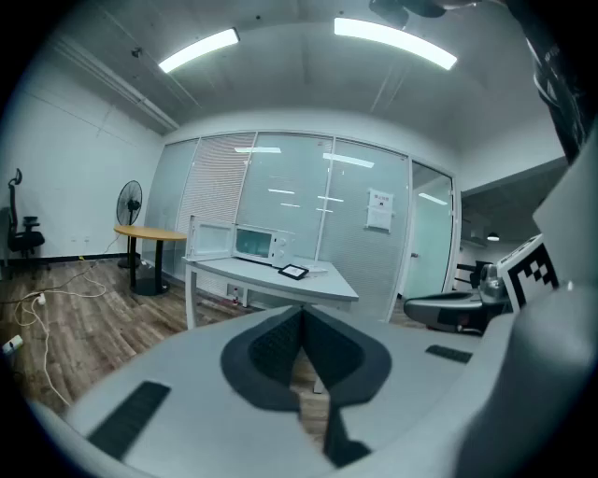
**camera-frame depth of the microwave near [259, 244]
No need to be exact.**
99 cm

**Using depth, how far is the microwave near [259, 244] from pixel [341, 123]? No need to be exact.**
195 cm

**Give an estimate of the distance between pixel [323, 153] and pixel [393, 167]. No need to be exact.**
95 cm

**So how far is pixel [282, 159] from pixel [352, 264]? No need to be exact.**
157 cm

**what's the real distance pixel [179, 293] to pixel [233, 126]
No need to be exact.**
254 cm

